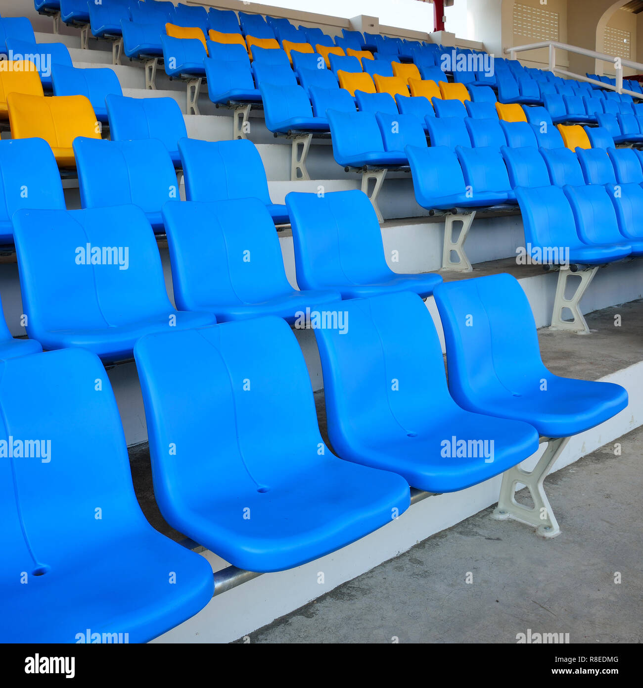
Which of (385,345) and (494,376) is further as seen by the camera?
(494,376)

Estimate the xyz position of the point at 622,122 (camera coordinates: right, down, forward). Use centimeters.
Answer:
(224, -165, 496)

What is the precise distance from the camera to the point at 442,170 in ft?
9.59

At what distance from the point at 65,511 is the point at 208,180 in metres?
1.58

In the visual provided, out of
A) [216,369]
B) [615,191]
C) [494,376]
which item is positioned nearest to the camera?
[216,369]

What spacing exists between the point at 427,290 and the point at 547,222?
867 millimetres

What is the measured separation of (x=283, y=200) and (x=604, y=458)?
5.31 ft

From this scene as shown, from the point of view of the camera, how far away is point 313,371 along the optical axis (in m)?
1.96

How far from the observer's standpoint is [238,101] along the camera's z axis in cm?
359

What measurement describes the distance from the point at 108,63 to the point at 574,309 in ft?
12.3

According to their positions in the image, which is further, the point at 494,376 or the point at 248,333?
the point at 494,376

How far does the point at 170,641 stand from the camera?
110cm

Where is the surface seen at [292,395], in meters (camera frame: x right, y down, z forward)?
(-0.05, 0.09, 1.22)

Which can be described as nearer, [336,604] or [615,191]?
[336,604]

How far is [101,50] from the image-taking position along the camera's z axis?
16.5 feet

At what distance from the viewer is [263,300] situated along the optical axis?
6.18ft

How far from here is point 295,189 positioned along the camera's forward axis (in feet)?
9.36

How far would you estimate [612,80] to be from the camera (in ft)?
30.9

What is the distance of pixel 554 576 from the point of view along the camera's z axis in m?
1.38

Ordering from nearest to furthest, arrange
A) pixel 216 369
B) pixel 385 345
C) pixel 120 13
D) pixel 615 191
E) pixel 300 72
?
pixel 216 369, pixel 385 345, pixel 615 191, pixel 300 72, pixel 120 13

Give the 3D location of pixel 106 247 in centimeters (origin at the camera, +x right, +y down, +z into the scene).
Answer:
(-54, -24, 166)

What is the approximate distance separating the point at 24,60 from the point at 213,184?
1.40 metres

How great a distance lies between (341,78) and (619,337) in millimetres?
2599
